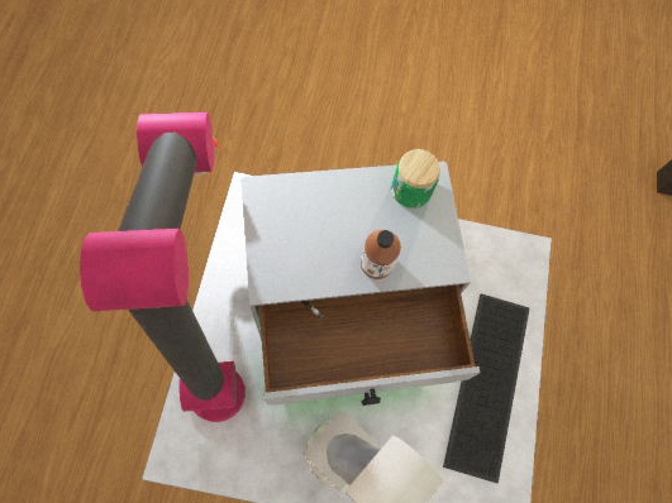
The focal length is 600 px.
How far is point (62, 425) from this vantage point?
7.388 feet

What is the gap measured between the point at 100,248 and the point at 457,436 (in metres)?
0.982

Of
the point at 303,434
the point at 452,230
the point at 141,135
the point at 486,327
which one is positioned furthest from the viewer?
the point at 486,327

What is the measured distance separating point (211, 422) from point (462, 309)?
2.089ft

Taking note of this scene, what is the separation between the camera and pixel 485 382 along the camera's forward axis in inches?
56.61

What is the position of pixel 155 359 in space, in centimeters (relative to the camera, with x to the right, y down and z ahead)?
(-69.9, 41.9, 234.9)

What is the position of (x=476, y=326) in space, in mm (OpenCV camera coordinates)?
(351, 188, 1485)

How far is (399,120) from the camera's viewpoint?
2.778 m

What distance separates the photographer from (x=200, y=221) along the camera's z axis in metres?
2.555

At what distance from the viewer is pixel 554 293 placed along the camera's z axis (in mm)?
2521

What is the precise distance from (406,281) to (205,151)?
0.469 meters

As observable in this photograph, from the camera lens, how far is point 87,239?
718mm

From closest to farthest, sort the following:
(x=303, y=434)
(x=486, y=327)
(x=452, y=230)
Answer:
(x=452, y=230), (x=303, y=434), (x=486, y=327)

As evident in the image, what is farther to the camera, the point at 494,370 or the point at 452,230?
the point at 494,370

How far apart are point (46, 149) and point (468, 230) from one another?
1955 mm

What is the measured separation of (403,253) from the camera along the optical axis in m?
1.204

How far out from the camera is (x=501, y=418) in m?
1.407

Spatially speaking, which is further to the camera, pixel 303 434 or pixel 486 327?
pixel 486 327

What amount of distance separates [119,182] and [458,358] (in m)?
1.873

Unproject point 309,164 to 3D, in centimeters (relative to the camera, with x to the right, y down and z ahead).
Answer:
(-11.8, -38.7, 267.4)

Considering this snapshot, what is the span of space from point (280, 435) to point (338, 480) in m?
0.233

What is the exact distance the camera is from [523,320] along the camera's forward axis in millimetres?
1493
